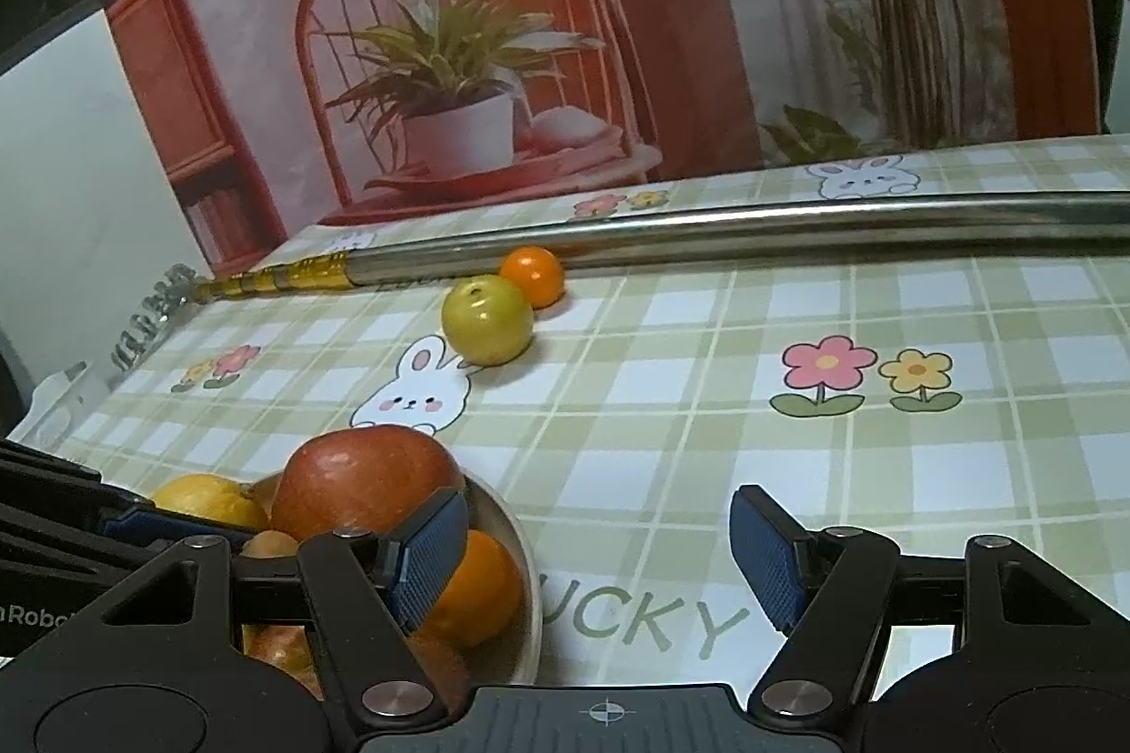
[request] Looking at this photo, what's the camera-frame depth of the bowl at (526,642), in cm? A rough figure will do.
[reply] About 18 cm.
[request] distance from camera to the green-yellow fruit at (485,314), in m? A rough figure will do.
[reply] About 0.34 m.
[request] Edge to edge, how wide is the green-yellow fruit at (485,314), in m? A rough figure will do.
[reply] About 0.05 m.
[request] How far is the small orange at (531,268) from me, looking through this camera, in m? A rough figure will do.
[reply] About 0.39 m.
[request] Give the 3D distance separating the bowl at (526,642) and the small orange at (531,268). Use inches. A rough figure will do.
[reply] About 10 in.
